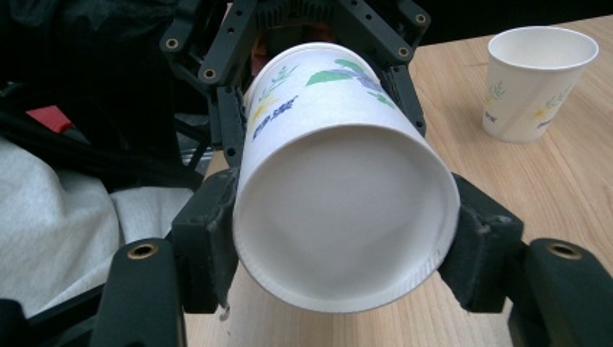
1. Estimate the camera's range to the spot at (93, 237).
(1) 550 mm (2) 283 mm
(2) 283 mm
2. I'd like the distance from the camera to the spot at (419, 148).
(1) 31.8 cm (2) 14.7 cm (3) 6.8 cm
(3) 6.8 cm
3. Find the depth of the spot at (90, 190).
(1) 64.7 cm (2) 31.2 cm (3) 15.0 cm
(2) 31.2 cm
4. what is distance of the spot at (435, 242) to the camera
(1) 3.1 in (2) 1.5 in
(1) 3.1 in
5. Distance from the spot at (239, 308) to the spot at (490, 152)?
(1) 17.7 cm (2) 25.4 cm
(2) 25.4 cm
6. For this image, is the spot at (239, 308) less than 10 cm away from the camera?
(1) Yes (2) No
(2) No
